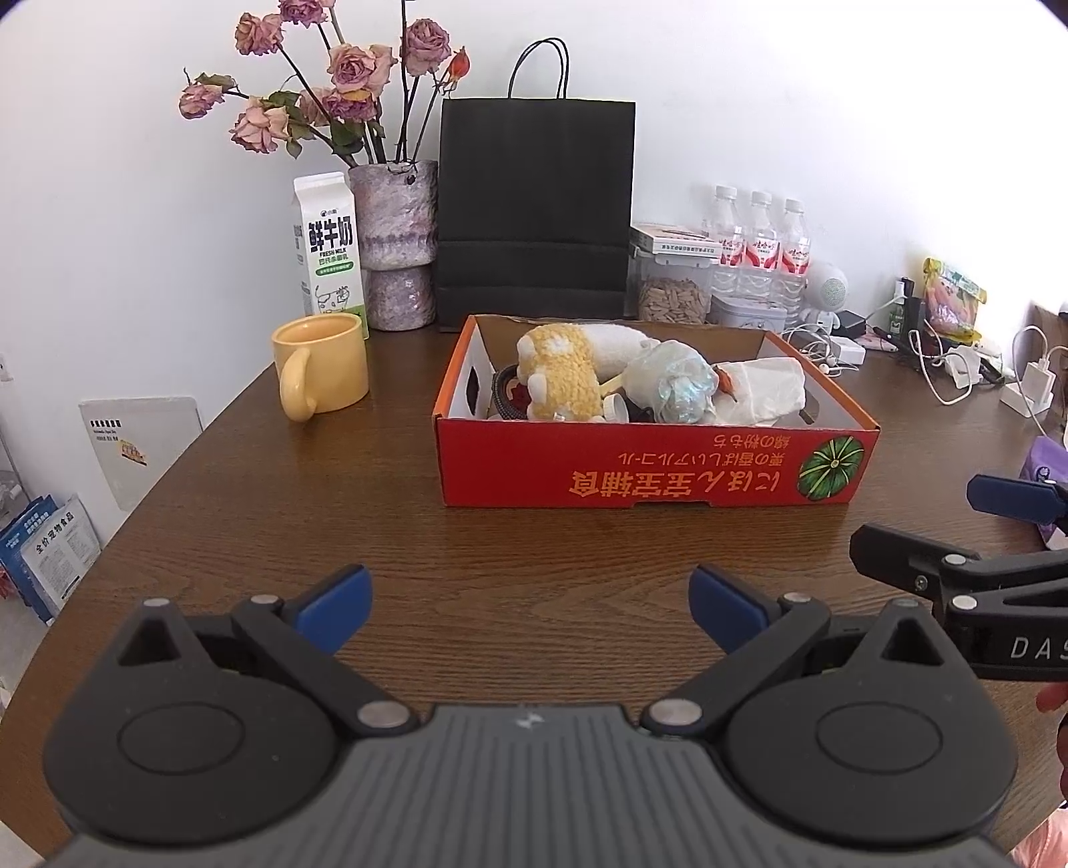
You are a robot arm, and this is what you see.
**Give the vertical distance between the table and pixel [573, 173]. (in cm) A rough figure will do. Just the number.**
22

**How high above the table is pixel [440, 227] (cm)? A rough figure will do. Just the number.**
15

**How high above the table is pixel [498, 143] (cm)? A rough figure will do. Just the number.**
26

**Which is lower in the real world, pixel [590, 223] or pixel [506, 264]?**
pixel [506, 264]

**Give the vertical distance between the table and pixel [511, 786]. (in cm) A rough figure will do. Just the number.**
16

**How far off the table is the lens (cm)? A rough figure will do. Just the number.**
22

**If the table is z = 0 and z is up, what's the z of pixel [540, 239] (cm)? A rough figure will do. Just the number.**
13

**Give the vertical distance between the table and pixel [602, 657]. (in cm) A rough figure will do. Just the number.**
0

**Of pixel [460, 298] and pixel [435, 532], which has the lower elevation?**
pixel [435, 532]

